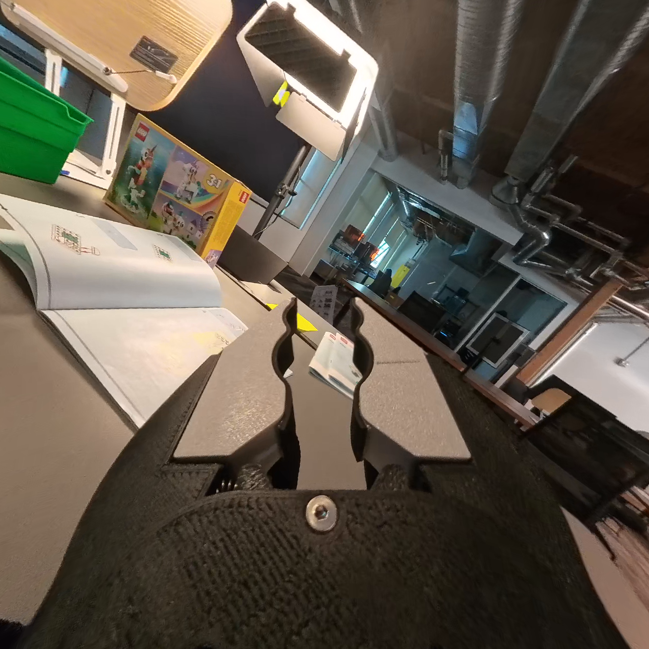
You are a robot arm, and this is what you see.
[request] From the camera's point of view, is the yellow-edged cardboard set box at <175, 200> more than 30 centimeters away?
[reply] yes
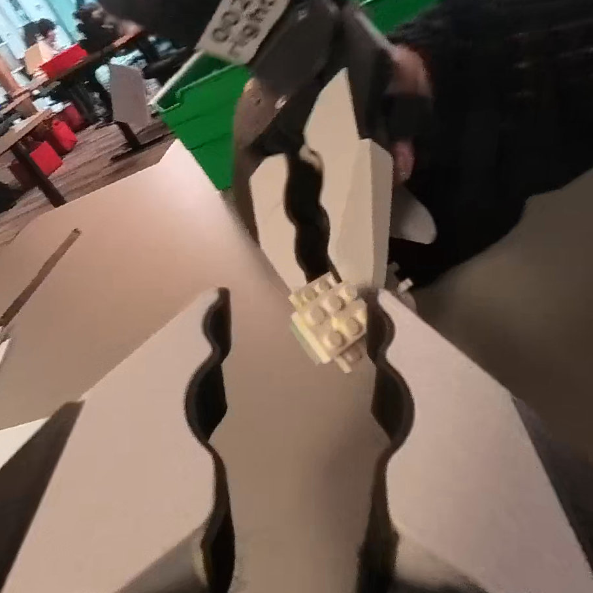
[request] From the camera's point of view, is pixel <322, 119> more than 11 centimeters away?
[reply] yes
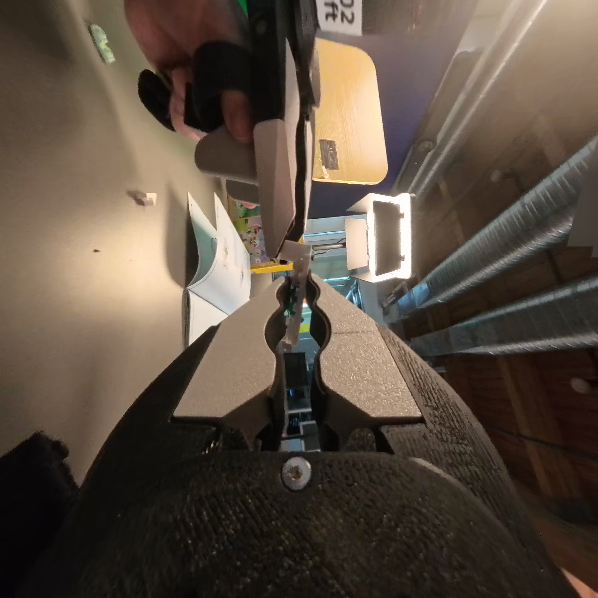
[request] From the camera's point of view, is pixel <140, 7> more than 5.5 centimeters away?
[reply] yes
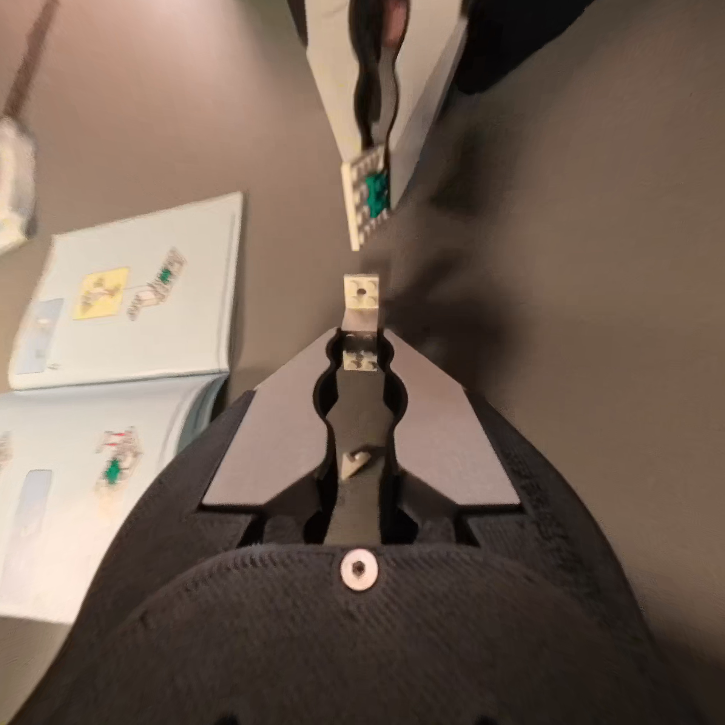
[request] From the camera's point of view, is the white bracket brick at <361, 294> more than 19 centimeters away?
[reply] no
